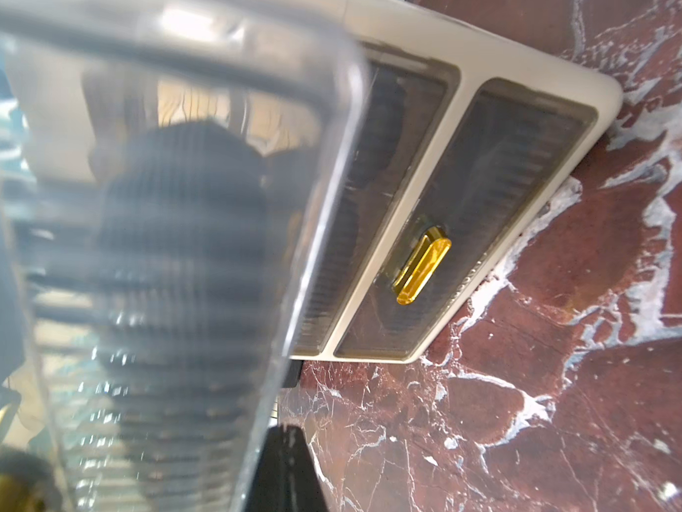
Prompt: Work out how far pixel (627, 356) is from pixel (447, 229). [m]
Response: Around 0.09 metres, point to point.

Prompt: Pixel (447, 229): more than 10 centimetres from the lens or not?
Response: yes

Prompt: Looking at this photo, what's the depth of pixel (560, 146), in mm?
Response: It's roughly 186 millimetres from the lens.

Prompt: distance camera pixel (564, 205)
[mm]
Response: Estimated at 203 millimetres.

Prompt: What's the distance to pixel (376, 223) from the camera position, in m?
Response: It's 0.19 metres away.

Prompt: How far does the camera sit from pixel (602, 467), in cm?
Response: Around 18 centimetres.

